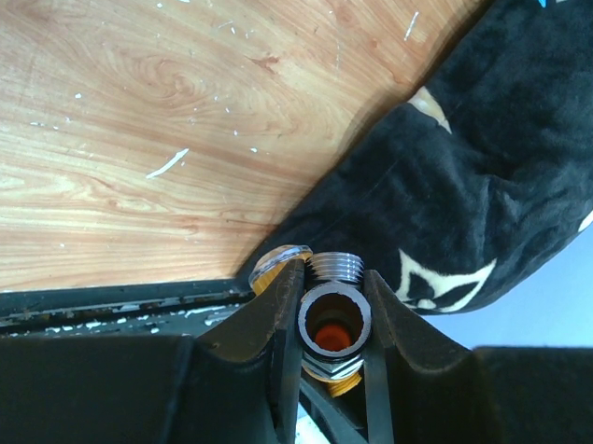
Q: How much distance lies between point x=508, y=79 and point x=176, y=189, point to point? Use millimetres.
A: 322 millimetres
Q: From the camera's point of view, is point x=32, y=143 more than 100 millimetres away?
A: yes
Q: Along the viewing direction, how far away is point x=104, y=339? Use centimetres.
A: 3.7 centimetres
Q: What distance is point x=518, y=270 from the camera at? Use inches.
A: 16.2 inches
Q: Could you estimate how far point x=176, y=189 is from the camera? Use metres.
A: 0.309 metres
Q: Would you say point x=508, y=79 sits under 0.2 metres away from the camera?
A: no
